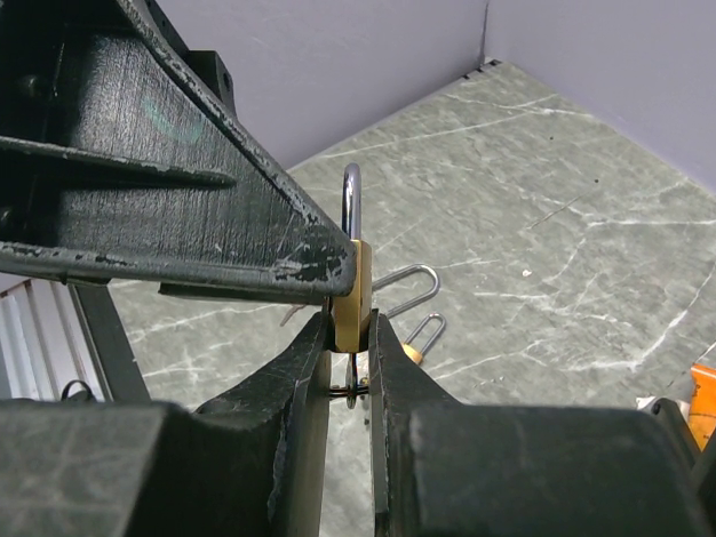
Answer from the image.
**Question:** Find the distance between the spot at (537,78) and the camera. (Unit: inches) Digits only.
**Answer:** 28.2

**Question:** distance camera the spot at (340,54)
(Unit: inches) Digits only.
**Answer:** 24.3

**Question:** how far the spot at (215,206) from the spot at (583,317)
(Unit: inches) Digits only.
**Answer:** 19.0

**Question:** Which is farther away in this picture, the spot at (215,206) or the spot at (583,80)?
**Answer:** spot at (583,80)

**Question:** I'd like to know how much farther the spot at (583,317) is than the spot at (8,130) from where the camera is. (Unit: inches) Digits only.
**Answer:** 15.5

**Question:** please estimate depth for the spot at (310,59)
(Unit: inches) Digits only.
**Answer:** 23.5

